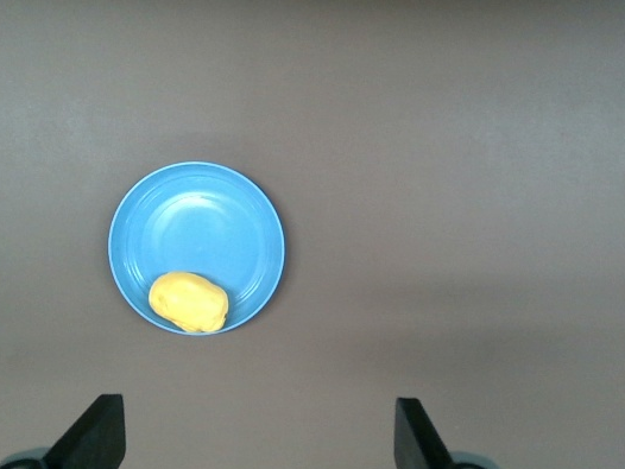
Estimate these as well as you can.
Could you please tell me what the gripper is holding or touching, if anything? The gripper doesn't appear to be holding or touching anything.
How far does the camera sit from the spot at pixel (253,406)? 56.2 cm
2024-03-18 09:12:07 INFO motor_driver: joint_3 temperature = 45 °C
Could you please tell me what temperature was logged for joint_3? 45 °C
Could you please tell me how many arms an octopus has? An octopus has eight arms.
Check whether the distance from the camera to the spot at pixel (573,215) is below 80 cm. yes
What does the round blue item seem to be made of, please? It seems to be made of smooth, slightly shiny plastic.
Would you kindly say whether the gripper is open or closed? The gripper is open, with its two fingers spread wide apart.
